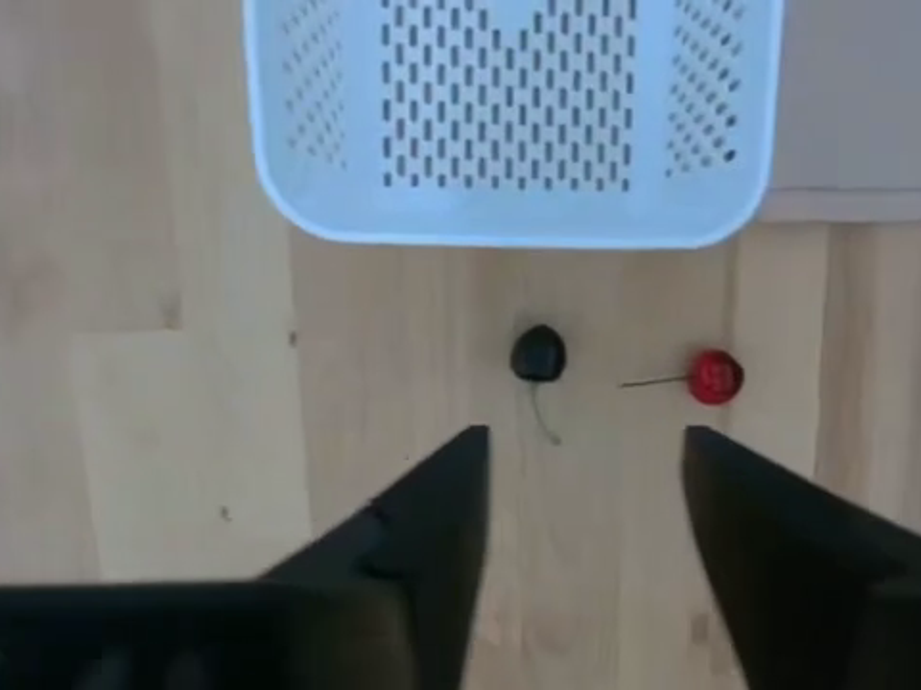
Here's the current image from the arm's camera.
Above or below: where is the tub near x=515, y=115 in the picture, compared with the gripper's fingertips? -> above
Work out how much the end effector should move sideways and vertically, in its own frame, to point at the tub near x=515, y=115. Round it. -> 2 centimeters to the left; 6 centimeters up
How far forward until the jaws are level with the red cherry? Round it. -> roughly 15 centimeters
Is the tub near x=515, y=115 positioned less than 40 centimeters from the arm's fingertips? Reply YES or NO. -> YES
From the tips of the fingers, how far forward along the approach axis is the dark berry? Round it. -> roughly 14 centimeters
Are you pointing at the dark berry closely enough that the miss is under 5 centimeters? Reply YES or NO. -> YES
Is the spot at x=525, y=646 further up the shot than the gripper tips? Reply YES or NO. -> NO
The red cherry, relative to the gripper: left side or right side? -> right
